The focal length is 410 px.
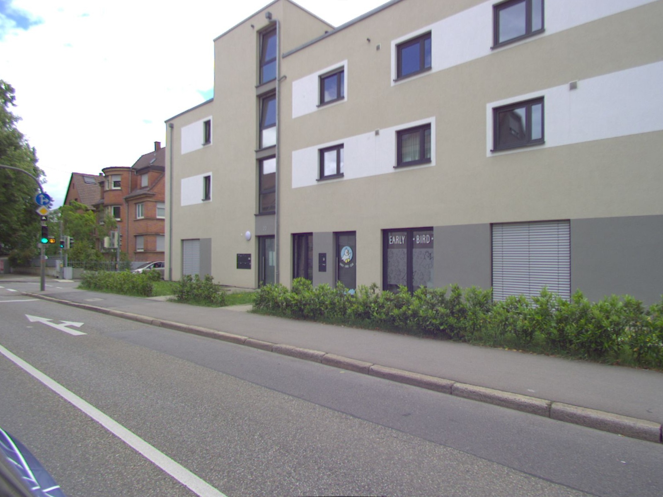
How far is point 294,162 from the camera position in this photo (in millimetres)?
17132

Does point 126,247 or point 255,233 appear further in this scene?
point 126,247

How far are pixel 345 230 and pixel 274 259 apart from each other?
15.1ft

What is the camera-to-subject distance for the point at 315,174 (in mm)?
16218

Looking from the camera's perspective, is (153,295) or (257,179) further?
(257,179)

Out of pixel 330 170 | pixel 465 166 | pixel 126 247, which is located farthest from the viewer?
pixel 126 247

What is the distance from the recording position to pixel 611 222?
9413mm

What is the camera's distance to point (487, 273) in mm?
11445

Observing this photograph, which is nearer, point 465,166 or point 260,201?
point 465,166

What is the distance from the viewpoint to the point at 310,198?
16404 millimetres

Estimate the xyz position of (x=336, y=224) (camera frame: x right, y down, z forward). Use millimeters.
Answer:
(186, -881, 15406)

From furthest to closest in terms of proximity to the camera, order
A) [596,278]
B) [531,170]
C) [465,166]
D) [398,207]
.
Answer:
[398,207] → [465,166] → [531,170] → [596,278]

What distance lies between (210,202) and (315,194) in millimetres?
7739

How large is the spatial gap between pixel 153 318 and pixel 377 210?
7.63m

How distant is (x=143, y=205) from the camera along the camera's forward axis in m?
36.8

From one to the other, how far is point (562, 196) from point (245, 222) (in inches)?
529

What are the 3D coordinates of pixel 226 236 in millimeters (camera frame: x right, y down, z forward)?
(-5167, -578, 20492)

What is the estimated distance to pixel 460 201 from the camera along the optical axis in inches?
473

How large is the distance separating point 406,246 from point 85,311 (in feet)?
33.7

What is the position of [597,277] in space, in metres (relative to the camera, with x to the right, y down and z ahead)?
(6.32, 0.66, 9.61)

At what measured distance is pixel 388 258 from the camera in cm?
1410

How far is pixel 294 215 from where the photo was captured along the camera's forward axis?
17.0m

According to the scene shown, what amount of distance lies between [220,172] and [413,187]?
11.4 m
